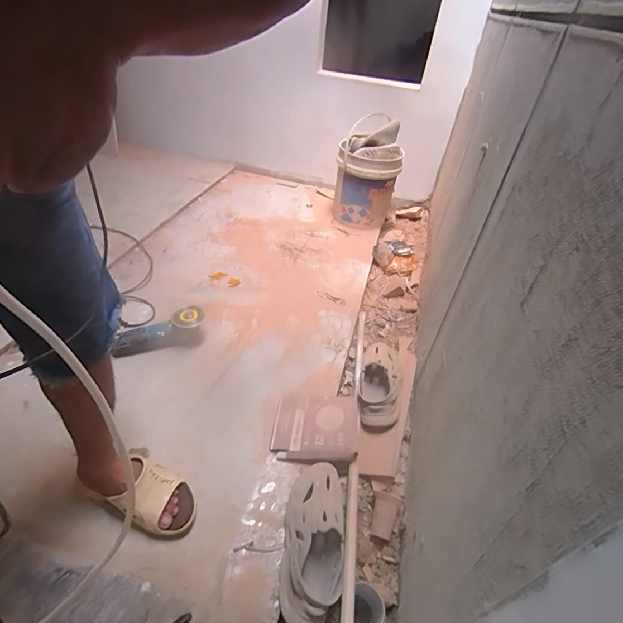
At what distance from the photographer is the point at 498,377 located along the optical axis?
50.0 centimetres

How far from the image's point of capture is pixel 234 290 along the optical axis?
1307mm

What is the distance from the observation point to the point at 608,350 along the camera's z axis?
0.299m

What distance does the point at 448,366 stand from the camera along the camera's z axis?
2.471ft

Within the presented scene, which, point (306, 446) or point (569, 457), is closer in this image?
point (569, 457)

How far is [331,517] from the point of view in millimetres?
737

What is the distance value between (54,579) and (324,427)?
0.566m

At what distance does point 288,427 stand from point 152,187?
4.162ft

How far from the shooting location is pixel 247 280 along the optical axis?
4.483 ft

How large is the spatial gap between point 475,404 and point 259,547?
50.4 centimetres

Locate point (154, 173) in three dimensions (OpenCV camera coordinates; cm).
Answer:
(-69.3, -60.9, 168.7)

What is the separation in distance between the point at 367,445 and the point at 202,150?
1669 millimetres

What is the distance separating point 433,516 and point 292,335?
67.6 centimetres

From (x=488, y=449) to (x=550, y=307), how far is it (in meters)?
0.187

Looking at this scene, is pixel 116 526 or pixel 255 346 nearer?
pixel 116 526

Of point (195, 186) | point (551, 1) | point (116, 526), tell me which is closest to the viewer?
point (551, 1)

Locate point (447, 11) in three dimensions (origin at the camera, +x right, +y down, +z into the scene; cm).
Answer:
(46.9, -103.5, 131.5)

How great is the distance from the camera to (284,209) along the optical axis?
1.867 meters

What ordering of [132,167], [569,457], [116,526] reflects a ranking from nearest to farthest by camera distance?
[569,457] → [116,526] → [132,167]

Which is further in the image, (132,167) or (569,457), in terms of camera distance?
(132,167)

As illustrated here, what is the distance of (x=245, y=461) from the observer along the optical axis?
2.843ft

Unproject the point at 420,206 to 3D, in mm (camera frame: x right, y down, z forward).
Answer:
(529, -513, 1857)

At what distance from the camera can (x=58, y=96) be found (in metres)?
0.182
